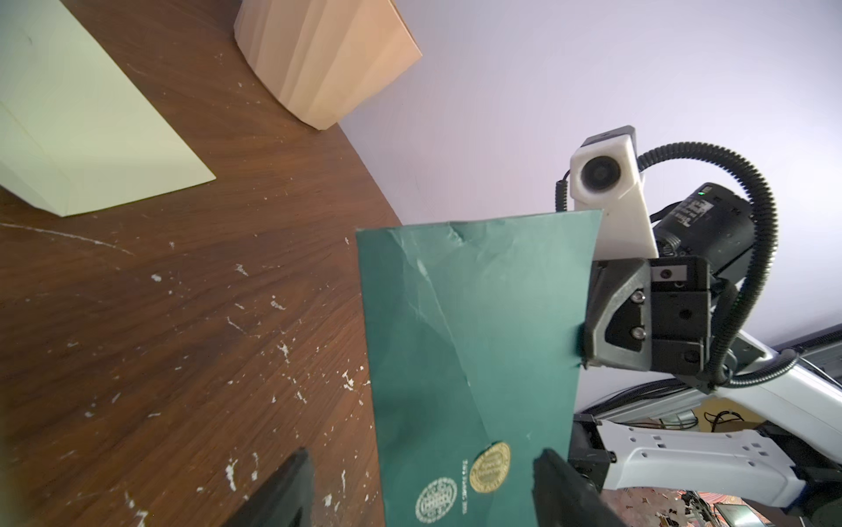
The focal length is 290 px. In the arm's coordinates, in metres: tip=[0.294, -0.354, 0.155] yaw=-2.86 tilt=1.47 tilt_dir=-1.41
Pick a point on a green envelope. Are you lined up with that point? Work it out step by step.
Green envelope: at (475, 291)
Where the gripper would land, going straight down: below the picture
Error right in the picture ≈ -0.014 m
Error up in the picture ≈ 0.037 m
Picture right, in the arm's axes = (cos(yaw), sin(yaw)) = (cos(-2.86), sin(-2.86)) = (-0.961, -0.278)
Picture up, in the arm's axes = (-sin(yaw), cos(yaw)) = (0.278, -0.961)
Move = error right · picture right + error up · picture up = -0.014 · (-0.961, -0.278) + 0.037 · (0.278, -0.961) = (0.024, -0.032) m
Goal = tip + move = (0.294, -0.354) + (0.024, -0.032) = (0.318, -0.386) m
Distance to move = √(0.024² + (-0.032)²) = 0.040 m
Lined up (within 0.02 m)? 0.040 ≥ 0.02, so no
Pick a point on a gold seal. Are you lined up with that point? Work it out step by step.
Gold seal: at (489, 471)
Where the gripper would land, going straight down: below the picture
Error right in the picture ≈ 0.055 m
Error up in the picture ≈ 0.016 m
Picture right, in the arm's axes = (cos(yaw), sin(yaw)) = (cos(-2.86), sin(-2.86)) = (-0.961, -0.278)
Picture up, in the arm's axes = (-sin(yaw), cos(yaw)) = (0.278, -0.961)
Move = error right · picture right + error up · picture up = 0.055 · (-0.961, -0.278) + 0.016 · (0.278, -0.961) = (-0.048, -0.031) m
Goal = tip + move = (0.294, -0.354) + (-0.048, -0.031) = (0.246, -0.385) m
Distance to move = √((-0.048)² + (-0.031)²) = 0.057 m
Lined up (within 0.02 m)? 0.057 ≥ 0.02, so no
